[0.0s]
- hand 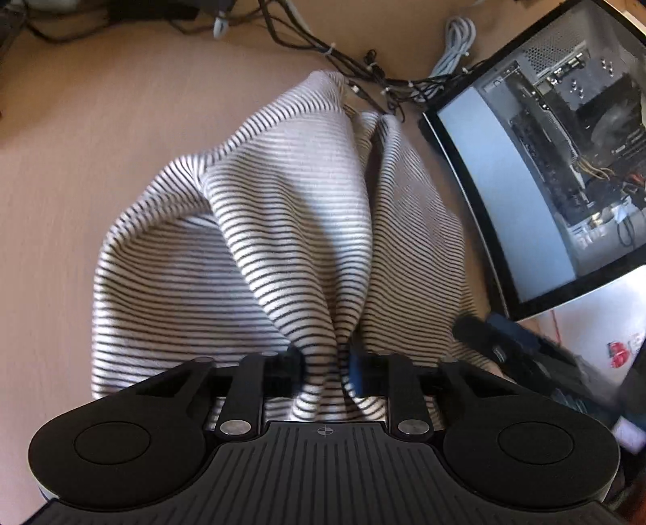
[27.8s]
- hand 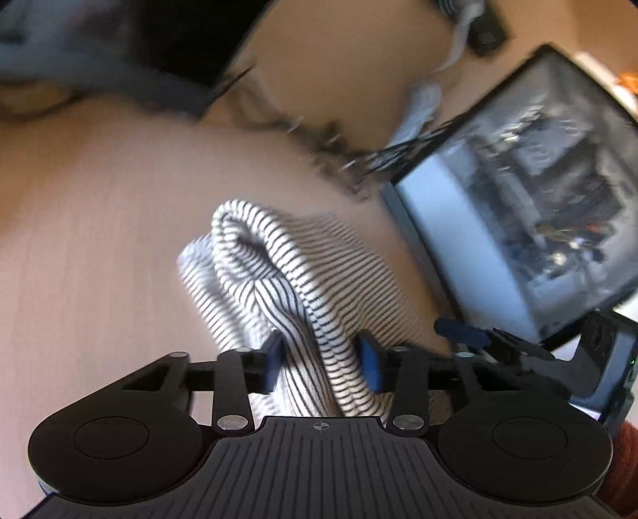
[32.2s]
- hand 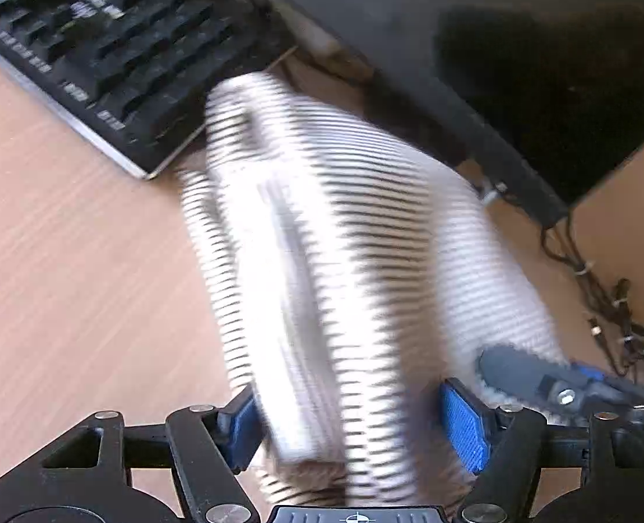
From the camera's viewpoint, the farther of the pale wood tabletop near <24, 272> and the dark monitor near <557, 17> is the dark monitor.
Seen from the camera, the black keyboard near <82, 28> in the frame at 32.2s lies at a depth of 18.3 cm.
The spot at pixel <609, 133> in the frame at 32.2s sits 18.3 cm from the camera.
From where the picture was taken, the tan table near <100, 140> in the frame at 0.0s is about 14.8 cm away.
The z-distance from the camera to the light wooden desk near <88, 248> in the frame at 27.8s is 14.6 cm.
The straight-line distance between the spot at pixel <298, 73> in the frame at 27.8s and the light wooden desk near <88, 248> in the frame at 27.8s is 33.6 cm.
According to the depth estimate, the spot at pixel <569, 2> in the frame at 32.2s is 16.0 cm from the camera.
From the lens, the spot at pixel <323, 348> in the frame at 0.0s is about 12.4 cm away.
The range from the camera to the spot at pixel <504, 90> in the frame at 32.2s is 19.6 cm.
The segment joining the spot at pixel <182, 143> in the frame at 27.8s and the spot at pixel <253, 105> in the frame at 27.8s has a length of 13.7 cm.
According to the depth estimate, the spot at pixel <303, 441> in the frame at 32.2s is 11.7 cm from the camera.
